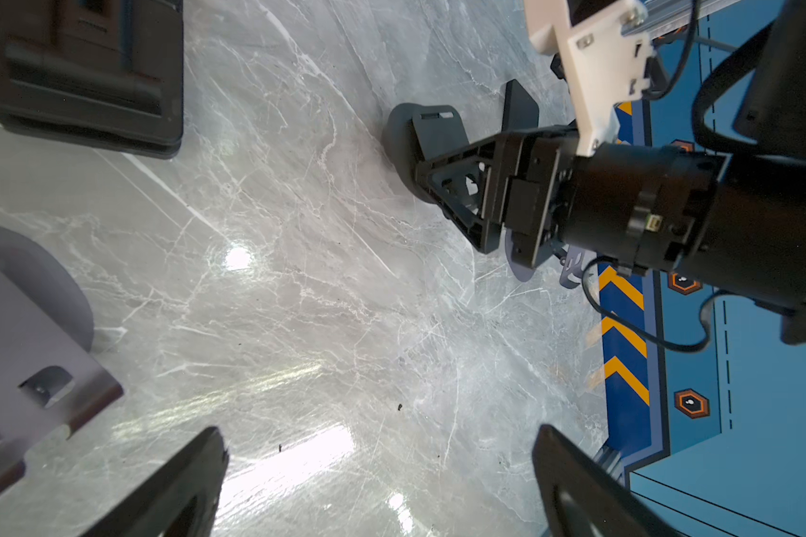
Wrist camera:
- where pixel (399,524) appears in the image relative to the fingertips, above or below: below
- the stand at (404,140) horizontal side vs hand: right
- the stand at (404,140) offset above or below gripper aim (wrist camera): up 6 centimeters
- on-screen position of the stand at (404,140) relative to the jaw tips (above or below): above
